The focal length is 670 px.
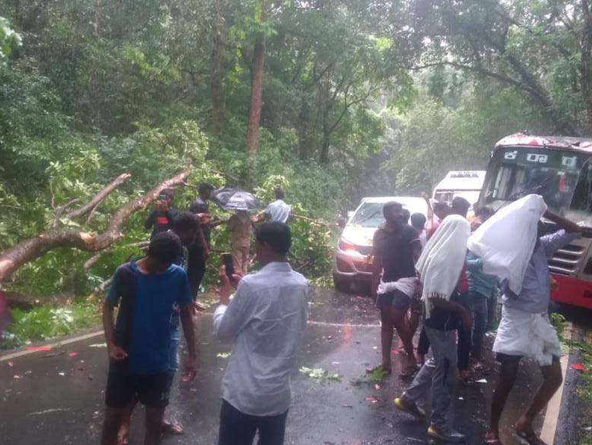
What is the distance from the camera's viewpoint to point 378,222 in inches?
525

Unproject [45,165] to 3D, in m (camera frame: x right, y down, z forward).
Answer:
(-4.59, -1.05, 12.37)

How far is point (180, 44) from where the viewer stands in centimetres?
1681

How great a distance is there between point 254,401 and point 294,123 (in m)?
23.6

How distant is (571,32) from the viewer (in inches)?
878

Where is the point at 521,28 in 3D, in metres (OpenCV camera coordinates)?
(8.02, -6.90, 23.63)

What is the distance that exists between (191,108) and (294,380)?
607 inches

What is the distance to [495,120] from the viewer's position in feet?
99.7

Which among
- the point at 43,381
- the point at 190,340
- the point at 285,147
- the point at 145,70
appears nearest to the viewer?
the point at 190,340

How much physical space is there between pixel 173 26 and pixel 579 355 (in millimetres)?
12170

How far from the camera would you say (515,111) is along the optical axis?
29.2m

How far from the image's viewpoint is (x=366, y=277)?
12.5 m

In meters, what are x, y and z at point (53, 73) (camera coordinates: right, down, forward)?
(-5.43, -3.34, 15.02)

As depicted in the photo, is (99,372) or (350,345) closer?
(99,372)

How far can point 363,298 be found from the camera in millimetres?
12515

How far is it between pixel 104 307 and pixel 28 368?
134 inches

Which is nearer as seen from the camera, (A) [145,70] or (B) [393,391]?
(B) [393,391]

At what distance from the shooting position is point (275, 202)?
9.43 meters

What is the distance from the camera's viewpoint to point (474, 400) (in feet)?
22.7

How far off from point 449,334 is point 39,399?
3.76m

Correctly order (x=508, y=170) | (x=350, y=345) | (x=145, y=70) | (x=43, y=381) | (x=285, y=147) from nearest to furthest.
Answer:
1. (x=43, y=381)
2. (x=350, y=345)
3. (x=508, y=170)
4. (x=145, y=70)
5. (x=285, y=147)

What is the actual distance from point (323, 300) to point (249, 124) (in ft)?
33.1

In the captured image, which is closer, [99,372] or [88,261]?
[99,372]
